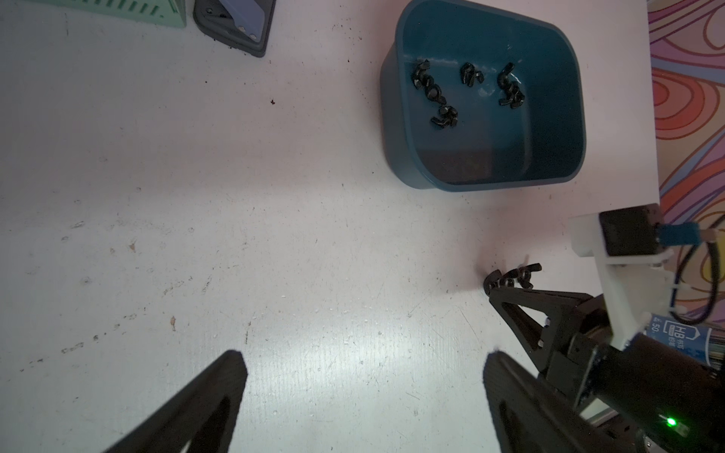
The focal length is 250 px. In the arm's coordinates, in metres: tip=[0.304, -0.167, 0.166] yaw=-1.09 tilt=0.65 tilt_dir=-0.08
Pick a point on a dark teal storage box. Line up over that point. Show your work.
Dark teal storage box: at (504, 147)
Where the gripper would land: (302, 291)
Offset right in the picture ~ 0.261 m
Offset up in the picture ~ 0.161 m
Picture right, in the arm's axes = (cos(yaw), sin(yaw)) = (cos(-1.09), sin(-1.09)) = (0.462, -0.887)
Picture up, in the arm's axes = (-sin(yaw), cos(yaw)) = (0.887, 0.462)
Move = offset right * picture right + offset up * picture up = 0.261 * (0.462, -0.887) + 0.161 * (0.887, 0.462) = (0.263, -0.157) m
New position = tip + move = (0.304, -0.167) + (0.263, -0.157) = (0.567, -0.324) m
Distance to move = sqrt(0.263**2 + (-0.157)**2) = 0.306 m
Lined up before moving (within 0.02 m)? 0.306 >= 0.02, so no
